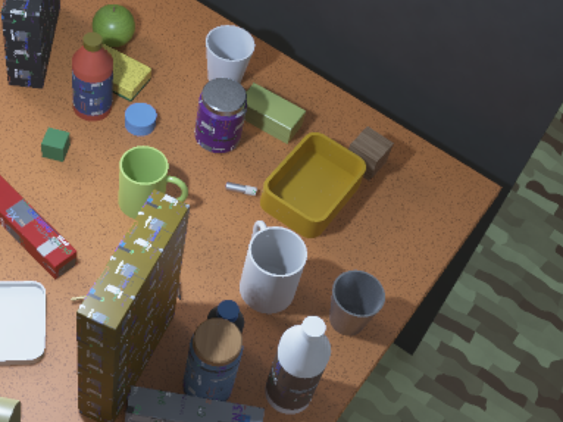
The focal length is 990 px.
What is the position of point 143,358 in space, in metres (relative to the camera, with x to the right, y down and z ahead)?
(-0.191, 0.203, 1.372)

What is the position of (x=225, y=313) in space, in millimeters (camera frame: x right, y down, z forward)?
(-77, 141, 1360)

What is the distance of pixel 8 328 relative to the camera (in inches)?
55.73

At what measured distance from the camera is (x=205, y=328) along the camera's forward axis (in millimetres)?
1302

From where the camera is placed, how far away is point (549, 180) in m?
2.731

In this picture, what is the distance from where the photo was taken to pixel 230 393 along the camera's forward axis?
4.570 feet

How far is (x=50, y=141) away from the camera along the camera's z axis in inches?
61.90

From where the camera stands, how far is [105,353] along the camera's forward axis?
1.183 meters

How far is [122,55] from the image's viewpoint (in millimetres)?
1709

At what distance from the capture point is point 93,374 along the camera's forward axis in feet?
4.081

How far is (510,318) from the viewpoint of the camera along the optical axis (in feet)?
8.069
